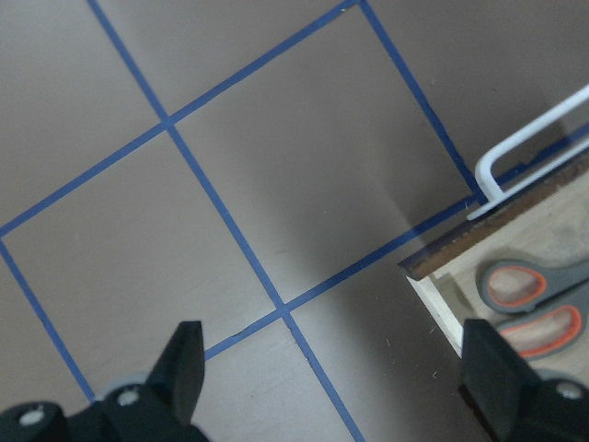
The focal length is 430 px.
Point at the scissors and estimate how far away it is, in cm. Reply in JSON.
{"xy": [550, 296], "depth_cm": 43.1}
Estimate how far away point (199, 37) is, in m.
0.48
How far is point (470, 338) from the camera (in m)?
0.13
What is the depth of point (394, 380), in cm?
44.8
